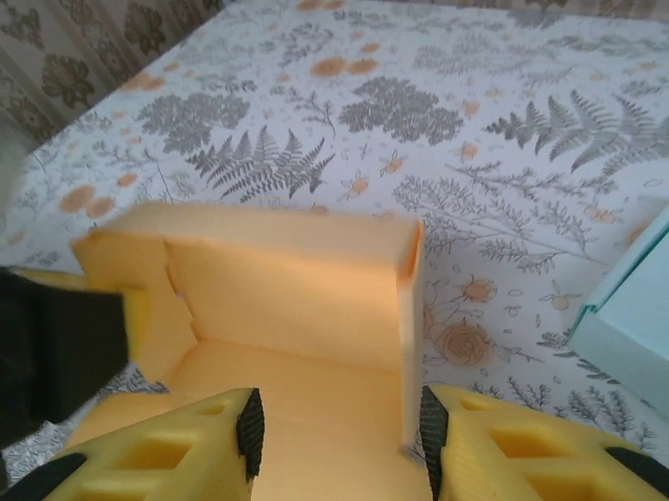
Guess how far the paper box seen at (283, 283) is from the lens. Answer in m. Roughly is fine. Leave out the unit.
0.20

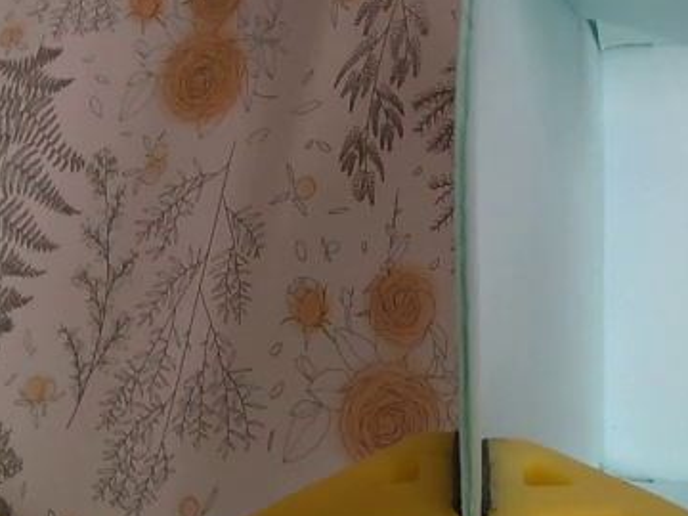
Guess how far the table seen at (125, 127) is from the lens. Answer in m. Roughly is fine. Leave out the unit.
0.36

